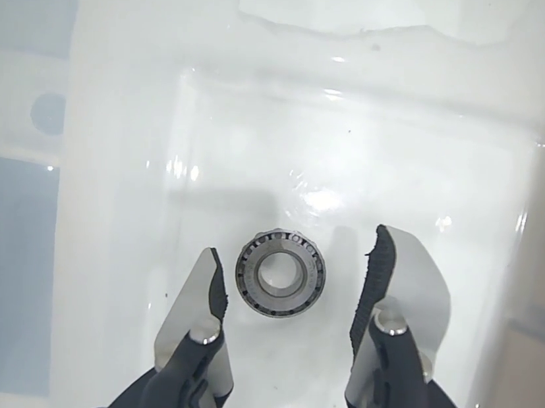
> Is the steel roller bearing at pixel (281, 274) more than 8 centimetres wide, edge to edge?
nope
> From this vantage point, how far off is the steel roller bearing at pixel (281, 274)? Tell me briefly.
Close to 14.0 centimetres.
